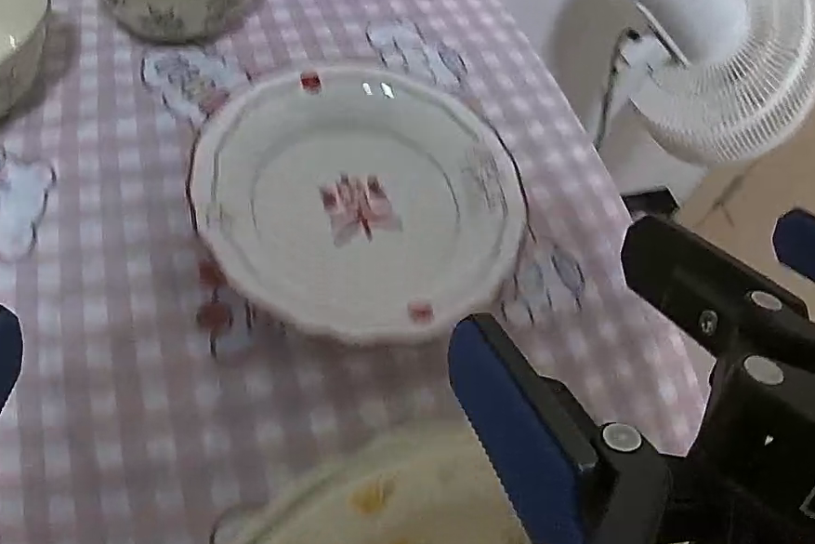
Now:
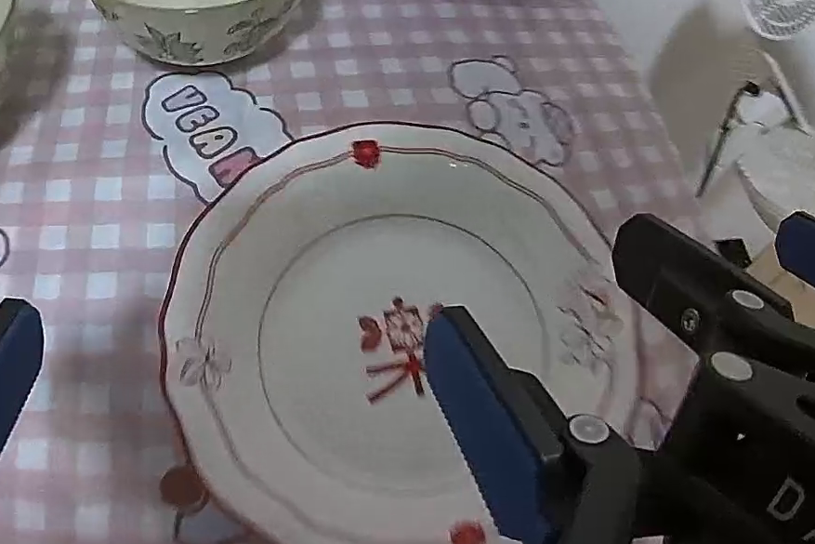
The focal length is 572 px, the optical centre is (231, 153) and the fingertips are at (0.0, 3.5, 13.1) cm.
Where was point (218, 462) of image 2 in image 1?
[240, 270]
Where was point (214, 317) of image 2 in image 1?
[221, 188]
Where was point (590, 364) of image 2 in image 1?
[488, 208]
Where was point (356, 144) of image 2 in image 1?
[304, 79]
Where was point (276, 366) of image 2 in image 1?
[266, 218]
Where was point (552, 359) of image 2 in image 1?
[461, 209]
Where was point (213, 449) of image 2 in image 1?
[234, 263]
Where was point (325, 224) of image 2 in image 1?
[288, 130]
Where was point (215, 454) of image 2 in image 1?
[236, 266]
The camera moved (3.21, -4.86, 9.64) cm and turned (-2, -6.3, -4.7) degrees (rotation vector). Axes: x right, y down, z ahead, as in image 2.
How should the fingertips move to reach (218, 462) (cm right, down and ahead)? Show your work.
Same point in image 1: (240, 270)
Lens distortion: too large to triangulate
Estimated depth ≈ 15.8 cm
Right of the camera ≈ -0.4 cm
Down from the camera ≈ 9.5 cm
From the fingertips = (right, down, depth) − fingertips = (-0.4, 9.5, 15.8) − (0.0, 3.5, 13.1) = (-0.4, 6.0, 2.7) cm
Between the fingers? no
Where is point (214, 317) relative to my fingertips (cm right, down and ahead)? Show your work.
Same point in image 1: (221, 188)
Lens distortion: small
Without the rotation = (221, 188) rotated by (2, 6.3, 4.7) degrees = (282, 170)
Shift in y = 170 − 317 = -147 px
Pixels from centre = 170 − 153 = 17 px
Depth = (focal length × move down − pixels from centre × move ahead) / shift = (572 × (-4.86) − 17 × 9.64) / (-147) = (-2779.92 − 163.88) / (-147) = -2943.8 / (-147) = 20.0 cm
Right of the camera ≈ -0.6 cm
Down from the camera ≈ 5.9 cm
From the fingertips = (right, down, depth) − fingertips = (-0.6, 5.9, 20.0) − (0.0, 3.5, 13.1) = (-0.6, 2.4, 6.9) cm
Between the fingers? no
